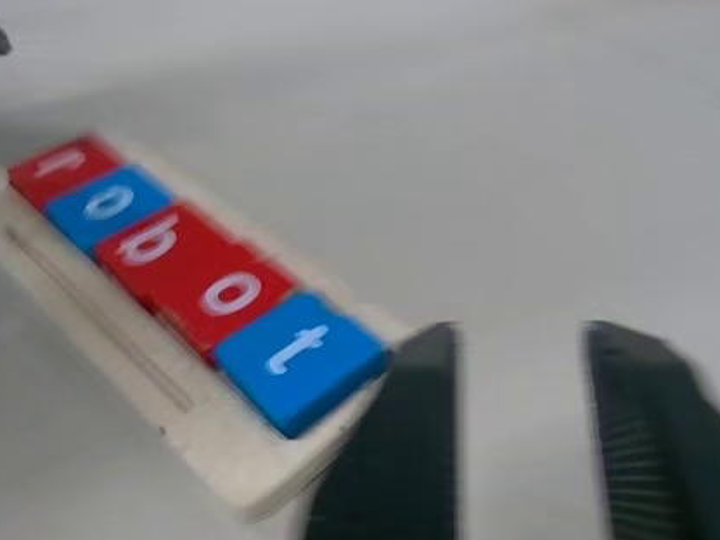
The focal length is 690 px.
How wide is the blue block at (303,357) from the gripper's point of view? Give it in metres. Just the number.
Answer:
0.030
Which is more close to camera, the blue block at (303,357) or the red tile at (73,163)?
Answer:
blue block
